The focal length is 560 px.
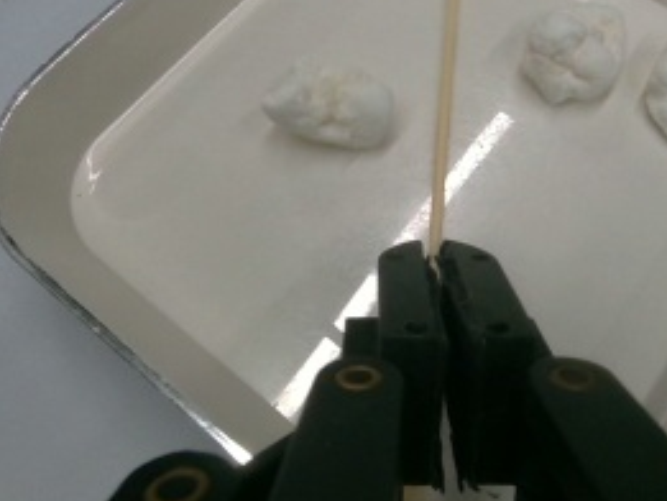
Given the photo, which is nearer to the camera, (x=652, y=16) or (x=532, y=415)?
(x=532, y=415)

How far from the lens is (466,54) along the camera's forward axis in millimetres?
134

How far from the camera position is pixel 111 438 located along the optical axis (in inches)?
4.38

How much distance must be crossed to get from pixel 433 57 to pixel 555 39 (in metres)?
0.029

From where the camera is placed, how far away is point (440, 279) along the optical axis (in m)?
0.092

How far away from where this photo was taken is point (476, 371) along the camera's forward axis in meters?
0.073

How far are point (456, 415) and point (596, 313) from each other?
0.156 feet

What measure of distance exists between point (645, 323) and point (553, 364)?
0.173 ft

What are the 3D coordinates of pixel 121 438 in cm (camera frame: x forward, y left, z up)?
(11.1, 4.2, -3.7)

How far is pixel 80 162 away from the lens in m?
0.130

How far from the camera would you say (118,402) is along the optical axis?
114mm

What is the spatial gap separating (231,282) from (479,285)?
0.185ft

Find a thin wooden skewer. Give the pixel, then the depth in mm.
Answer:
[445,106], 129 mm

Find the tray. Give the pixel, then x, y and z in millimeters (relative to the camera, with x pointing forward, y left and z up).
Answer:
(34, 144), at (120, 63, 22)

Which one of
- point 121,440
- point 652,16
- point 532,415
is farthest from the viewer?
point 652,16

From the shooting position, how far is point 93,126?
13.0 cm

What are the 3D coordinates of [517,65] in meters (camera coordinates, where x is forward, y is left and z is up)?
(0.132, -0.045, 0.045)

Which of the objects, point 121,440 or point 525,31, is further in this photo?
point 525,31

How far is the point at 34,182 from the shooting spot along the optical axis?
0.120 metres
